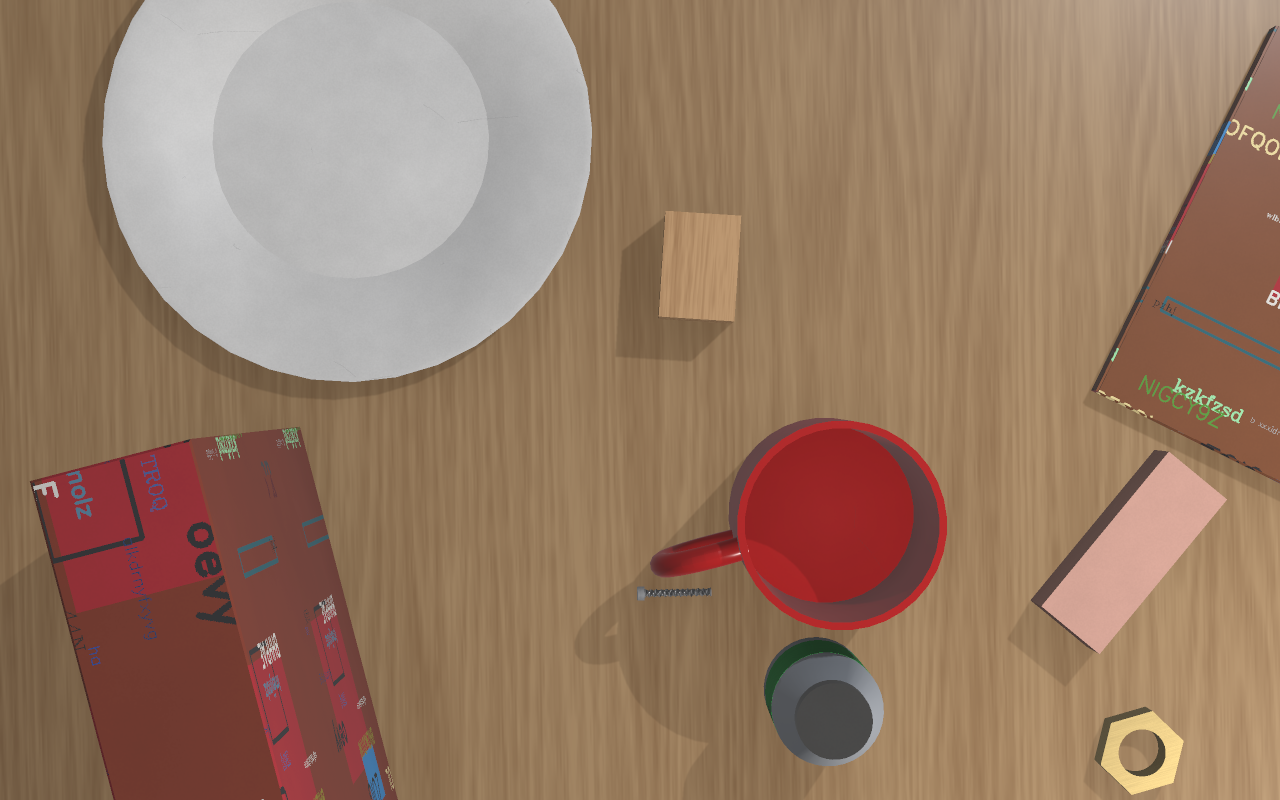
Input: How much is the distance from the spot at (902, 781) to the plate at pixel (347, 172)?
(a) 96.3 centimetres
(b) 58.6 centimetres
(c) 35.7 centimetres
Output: c
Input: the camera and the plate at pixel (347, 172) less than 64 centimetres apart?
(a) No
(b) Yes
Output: a
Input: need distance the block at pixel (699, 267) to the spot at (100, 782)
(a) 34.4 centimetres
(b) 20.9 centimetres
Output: a
